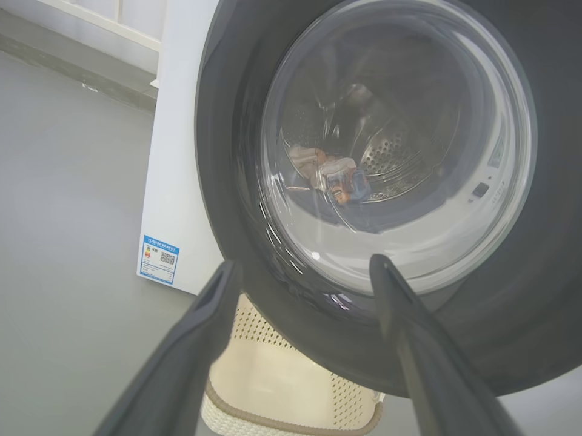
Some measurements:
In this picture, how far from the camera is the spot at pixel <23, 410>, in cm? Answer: 39.2 cm
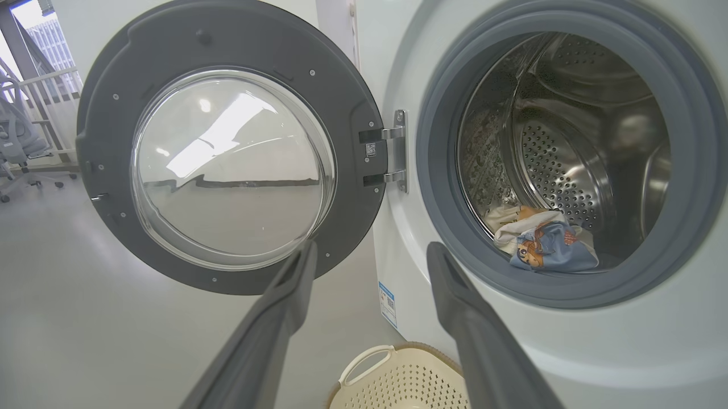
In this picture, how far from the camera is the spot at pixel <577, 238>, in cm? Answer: 37.1 cm
